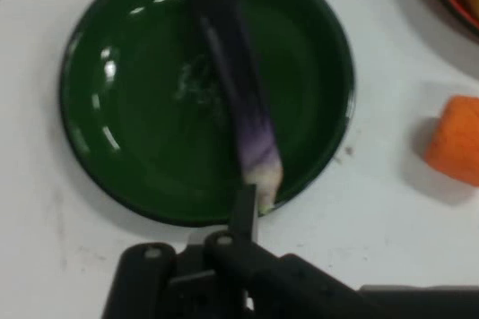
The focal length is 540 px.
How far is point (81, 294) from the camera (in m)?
0.39
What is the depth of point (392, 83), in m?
0.44
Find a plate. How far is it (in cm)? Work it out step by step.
Position in the image: (145, 115)
Edges: (65, 130), (345, 40)
Size in the image = √((345 - 65)² + (130 - 40)²) = 294 px
Actual size ≈ 21.6 cm
Distance = focal length · actual size / size in the image = 540 · 21.6 / 294 = 39.7 cm
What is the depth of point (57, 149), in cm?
42.1
